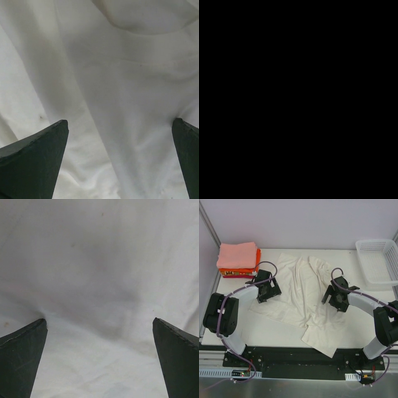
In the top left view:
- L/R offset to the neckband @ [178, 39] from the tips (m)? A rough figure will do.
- right 0.04 metres
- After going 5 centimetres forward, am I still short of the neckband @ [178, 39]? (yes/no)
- no
